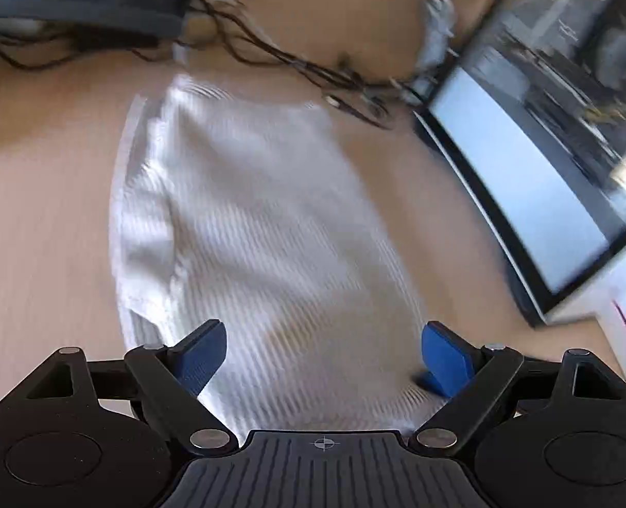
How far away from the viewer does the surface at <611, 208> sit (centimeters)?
In camera coordinates, the surface at <611, 208> has a depth of 26.7 cm.
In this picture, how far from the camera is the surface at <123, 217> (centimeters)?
Seen from the camera, the surface at <123, 217> lies at a depth of 21.3 cm.
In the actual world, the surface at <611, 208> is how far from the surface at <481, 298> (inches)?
In the real scene, the surface at <611, 208> and the surface at <481, 298> are separated by 6.1 in, point to point.
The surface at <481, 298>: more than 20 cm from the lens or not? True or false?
True.
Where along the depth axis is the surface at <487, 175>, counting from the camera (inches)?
The surface at <487, 175> has a depth from the camera of 16.3 in.
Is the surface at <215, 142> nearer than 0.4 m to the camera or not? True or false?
True.
